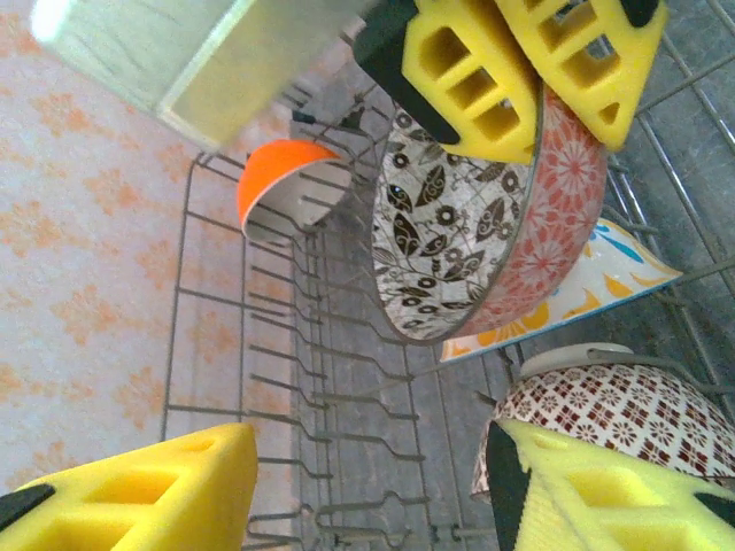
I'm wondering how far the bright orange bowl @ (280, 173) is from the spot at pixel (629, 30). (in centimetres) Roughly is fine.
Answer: 30
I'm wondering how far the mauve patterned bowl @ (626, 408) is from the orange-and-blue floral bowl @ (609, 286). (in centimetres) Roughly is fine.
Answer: 5
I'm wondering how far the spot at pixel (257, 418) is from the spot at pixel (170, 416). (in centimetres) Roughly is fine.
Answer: 10
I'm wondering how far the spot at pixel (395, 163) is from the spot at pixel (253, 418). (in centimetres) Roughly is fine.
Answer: 38
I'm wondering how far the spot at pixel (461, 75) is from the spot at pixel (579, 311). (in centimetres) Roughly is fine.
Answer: 11
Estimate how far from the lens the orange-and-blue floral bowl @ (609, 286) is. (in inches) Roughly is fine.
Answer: 7
